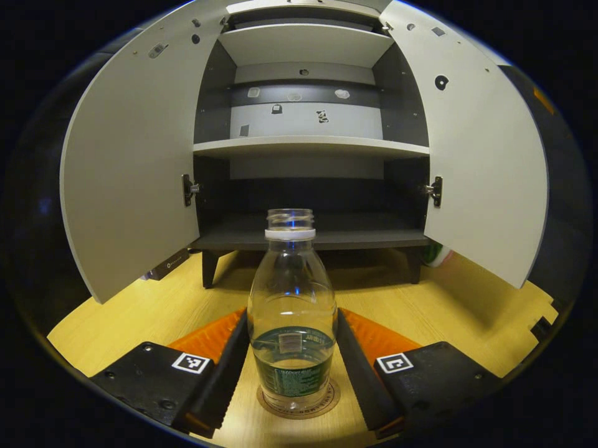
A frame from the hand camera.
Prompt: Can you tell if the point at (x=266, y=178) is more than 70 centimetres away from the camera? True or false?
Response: False.

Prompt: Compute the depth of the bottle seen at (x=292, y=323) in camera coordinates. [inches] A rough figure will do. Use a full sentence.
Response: Looking through the camera, the bottle seen at (x=292, y=323) is about 4 inches away.

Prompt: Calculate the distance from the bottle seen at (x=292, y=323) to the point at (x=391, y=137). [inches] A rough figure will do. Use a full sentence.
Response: The direct distance between the bottle seen at (x=292, y=323) and the point at (x=391, y=137) works out to 24 inches.

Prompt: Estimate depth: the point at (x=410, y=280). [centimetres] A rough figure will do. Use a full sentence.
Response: Seen from the camera, the point at (x=410, y=280) lies at a depth of 40 centimetres.

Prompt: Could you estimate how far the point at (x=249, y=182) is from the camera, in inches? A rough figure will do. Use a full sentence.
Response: In camera coordinates, the point at (x=249, y=182) has a depth of 22 inches.

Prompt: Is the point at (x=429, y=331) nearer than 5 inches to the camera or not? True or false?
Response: False.

